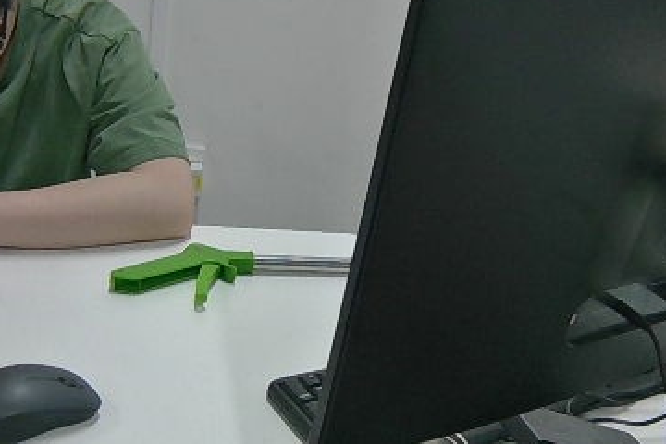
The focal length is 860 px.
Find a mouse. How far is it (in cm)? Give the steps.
Pixel: (13, 404)
Edges: (11, 364), (34, 434)
Apparent span = sqrt((34 - 11)^2 + (434 - 364)^2) = 74 px
True span ≈ 6.1 cm
Depth = focal length * true span / apparent span = 860 * 6.1 / 74 = 70.9 cm
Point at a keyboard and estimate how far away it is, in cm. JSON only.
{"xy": [293, 394], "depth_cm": 75.4}
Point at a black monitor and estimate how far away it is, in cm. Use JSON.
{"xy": [605, 76], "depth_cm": 46.2}
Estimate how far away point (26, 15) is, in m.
1.018
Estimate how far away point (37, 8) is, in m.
1.027
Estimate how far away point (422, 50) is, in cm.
38.5
